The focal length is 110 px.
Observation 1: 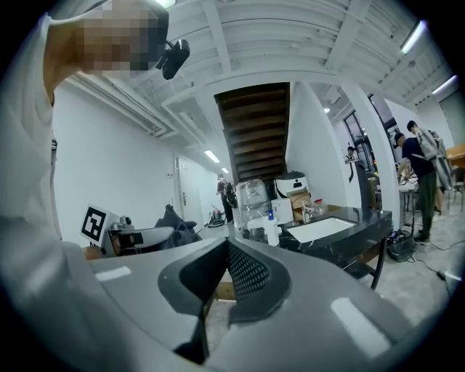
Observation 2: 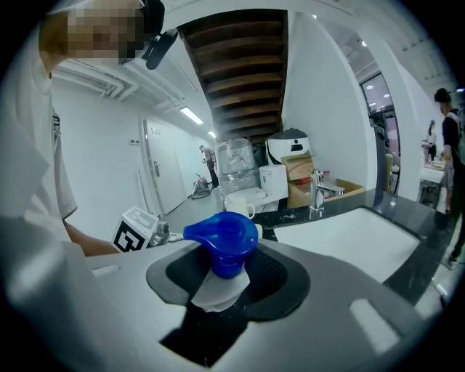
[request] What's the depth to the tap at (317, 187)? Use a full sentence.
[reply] Along the camera's viewing axis, the tap at (317, 187) is 36 cm out.
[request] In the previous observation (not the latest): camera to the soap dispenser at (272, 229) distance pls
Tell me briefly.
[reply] The depth of the soap dispenser at (272, 229) is 54 cm.
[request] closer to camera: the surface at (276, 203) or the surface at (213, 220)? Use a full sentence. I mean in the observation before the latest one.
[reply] Measured from the camera, the closer of the surface at (276, 203) and the surface at (213, 220) is the surface at (276, 203).
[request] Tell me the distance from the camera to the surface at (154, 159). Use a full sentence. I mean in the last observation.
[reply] Measured from the camera, the surface at (154, 159) is 189 cm away.
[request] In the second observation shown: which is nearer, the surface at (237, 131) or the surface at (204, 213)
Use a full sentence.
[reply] Checking the surface at (237, 131) against the surface at (204, 213), the one with less depth is the surface at (204, 213).
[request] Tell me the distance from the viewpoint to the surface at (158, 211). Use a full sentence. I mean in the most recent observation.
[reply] The range from the camera to the surface at (158, 211) is 183 cm.
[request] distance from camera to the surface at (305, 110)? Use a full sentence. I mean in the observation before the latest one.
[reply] The surface at (305, 110) appears at a camera distance of 133 cm.
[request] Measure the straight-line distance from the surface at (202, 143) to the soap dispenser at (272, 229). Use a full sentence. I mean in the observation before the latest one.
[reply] The 3D distance between the surface at (202, 143) and the soap dispenser at (272, 229) comes to 268 cm.
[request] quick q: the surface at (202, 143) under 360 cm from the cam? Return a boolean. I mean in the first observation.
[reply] True
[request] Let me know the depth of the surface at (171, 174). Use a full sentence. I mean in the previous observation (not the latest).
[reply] The distance from the camera to the surface at (171, 174) is 219 cm.
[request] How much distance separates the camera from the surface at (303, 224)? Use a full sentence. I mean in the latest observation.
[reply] In camera coordinates, the surface at (303, 224) has a depth of 33 cm.
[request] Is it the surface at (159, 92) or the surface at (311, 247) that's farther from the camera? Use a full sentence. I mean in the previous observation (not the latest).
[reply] For the surface at (159, 92) versus the surface at (311, 247), the deeper object is the surface at (159, 92).
